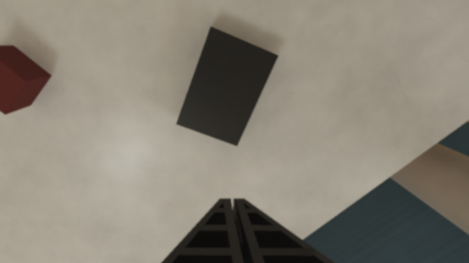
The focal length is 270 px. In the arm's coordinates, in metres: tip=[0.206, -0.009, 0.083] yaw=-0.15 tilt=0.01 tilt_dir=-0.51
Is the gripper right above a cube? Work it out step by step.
Cube: at (5, 78)
Spot straight below the gripper: (215, 111)
Offset right in the image ≈ -0.181 m
Offset up in the image ≈ 0.030 m
Image right, in the arm's axes = (cos(yaw), sin(yaw)) = (cos(-0.15), sin(-0.15)) = (0.989, -0.149)
Image up, in the arm's axes = (-sin(yaw), cos(yaw)) = (0.149, 0.989)
Move = offset right × image right + offset up × image up = -0.181 × (0.989, -0.149) + 0.030 × (0.149, 0.989) = (-0.175, 0.057) m
Goal = tip + move = (0.206, -0.009) + (-0.175, 0.057) = (0.031, 0.048) m
Length of the move = √((-0.175)² + 0.057²) = 0.184 m
Lined up (within 0.02 m)? 0.184 ≥ 0.02, so no
